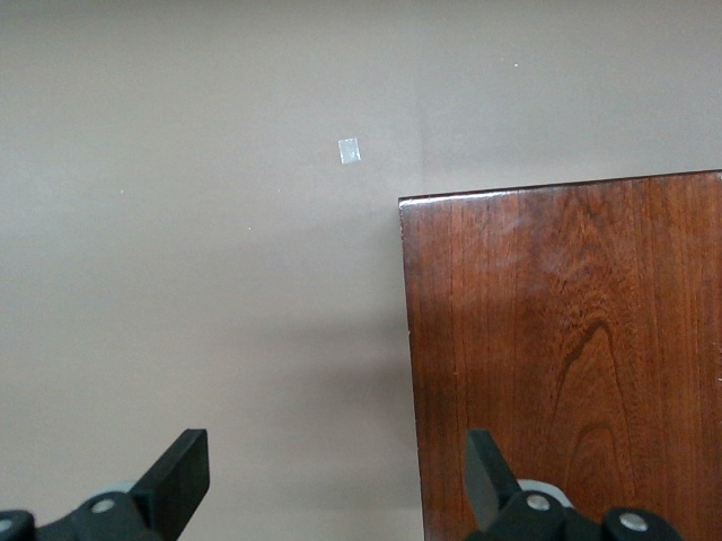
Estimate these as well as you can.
[request] I'm trying to tell which is farther from the camera, point (519, 525) or point (15, 242).
[reply] point (15, 242)
[request] Point (142, 62): more than 1 m from the lens or not?
[reply] no
[request] Estimate depth: point (352, 321).
[reply] about 0.584 m
[request] I want to know how far point (142, 62) is from point (15, 242).
[reply] about 0.309 m
[request] From this vantage point, how far off is point (665, 309)?
[reply] about 0.349 m
[request] Give me the range from the camera to point (165, 180).
[reply] about 0.577 m
[request] How far off is point (548, 114) from whoever took this picture?
[reply] about 0.530 m
[request] Give an estimate of the distance between point (165, 180) and point (548, 114).
[reply] about 0.497 m
